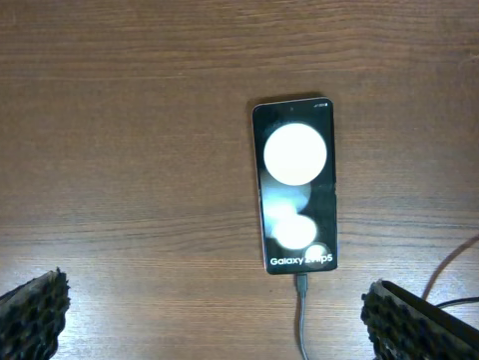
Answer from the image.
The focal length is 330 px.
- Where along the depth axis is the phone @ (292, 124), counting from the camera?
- 11.4 inches
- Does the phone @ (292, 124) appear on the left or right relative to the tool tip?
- Right
